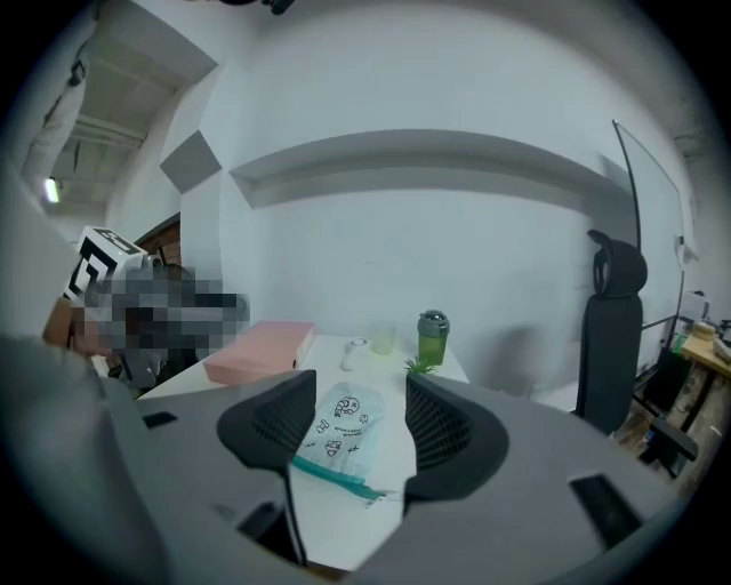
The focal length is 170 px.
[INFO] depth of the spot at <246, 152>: 508 millimeters
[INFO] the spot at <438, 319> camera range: 425 millimeters
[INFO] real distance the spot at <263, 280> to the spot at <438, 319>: 784 millimeters
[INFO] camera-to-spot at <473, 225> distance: 577 millimeters
